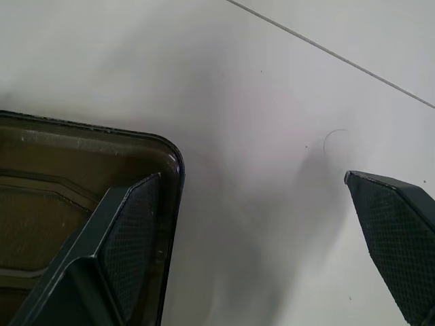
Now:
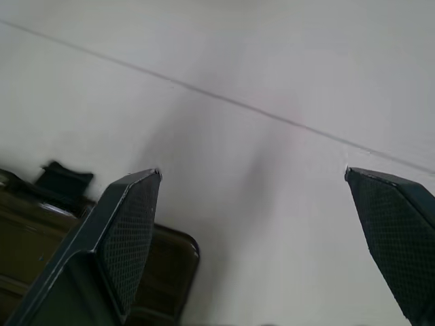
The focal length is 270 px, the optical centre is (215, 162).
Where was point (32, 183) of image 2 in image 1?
out of view
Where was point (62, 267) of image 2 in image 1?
on the gripper
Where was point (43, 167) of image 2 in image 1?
out of view
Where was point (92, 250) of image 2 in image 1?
on the gripper
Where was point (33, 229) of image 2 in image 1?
out of view
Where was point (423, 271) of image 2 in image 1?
on the gripper
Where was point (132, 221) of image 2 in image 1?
on the gripper
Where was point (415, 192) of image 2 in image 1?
on the gripper
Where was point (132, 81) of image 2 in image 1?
out of view
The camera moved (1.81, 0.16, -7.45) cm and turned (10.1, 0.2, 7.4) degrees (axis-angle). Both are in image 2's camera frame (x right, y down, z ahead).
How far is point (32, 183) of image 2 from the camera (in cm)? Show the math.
Same point in image 1: out of view, so can't triangulate
Estimated depth: about 16.5 cm
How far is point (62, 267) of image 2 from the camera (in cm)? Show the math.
Same point in image 1: it moves with the camera, so can't triangulate
Estimated depth: about 5.3 cm
